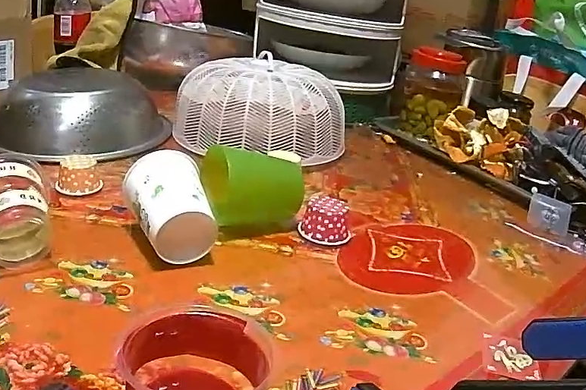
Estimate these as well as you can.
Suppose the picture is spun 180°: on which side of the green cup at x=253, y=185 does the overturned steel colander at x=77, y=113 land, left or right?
right

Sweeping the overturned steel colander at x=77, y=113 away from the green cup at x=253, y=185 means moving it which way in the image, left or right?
left

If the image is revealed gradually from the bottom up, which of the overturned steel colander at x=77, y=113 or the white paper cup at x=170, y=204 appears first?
the white paper cup

